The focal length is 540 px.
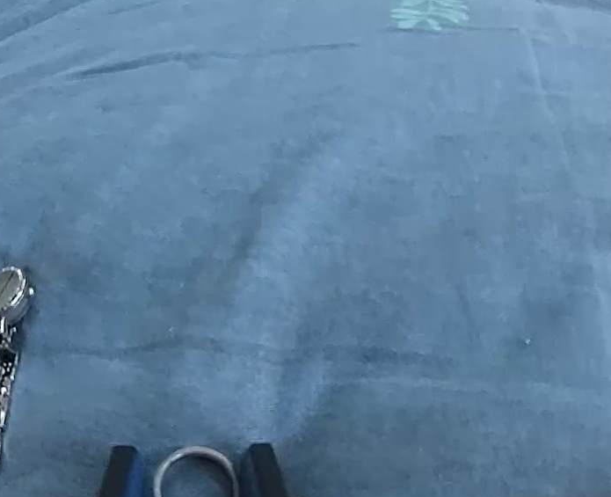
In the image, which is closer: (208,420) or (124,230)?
(208,420)

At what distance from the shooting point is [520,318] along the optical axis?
13.5cm

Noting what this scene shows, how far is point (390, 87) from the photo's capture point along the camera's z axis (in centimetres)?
21.8

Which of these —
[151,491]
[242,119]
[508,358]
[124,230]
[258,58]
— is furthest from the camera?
[258,58]

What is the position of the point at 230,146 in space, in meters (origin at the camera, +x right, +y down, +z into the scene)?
(-0.026, -0.037, 0.192)

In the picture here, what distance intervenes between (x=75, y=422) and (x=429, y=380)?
8.8 centimetres

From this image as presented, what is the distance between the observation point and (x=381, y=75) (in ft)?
0.743

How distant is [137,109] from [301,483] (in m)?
0.170

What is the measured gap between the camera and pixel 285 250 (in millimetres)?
154

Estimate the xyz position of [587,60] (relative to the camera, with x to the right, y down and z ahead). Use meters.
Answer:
(0.153, -0.102, 0.246)

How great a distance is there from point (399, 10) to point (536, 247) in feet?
0.613

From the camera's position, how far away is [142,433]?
0.117 meters

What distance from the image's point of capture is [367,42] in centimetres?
25.1

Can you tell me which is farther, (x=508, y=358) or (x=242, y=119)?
(x=242, y=119)

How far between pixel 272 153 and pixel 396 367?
0.303 feet

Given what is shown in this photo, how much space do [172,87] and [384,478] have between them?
0.610 feet

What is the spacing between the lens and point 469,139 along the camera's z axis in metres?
0.191

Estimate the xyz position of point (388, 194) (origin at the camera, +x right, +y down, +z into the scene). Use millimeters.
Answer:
(26, -17, 170)

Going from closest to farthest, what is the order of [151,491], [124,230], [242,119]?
[151,491]
[124,230]
[242,119]

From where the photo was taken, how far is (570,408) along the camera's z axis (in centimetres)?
11.6

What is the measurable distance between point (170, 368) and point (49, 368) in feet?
0.119

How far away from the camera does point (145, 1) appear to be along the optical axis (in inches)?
12.78

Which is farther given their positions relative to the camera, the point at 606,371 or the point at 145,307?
the point at 145,307
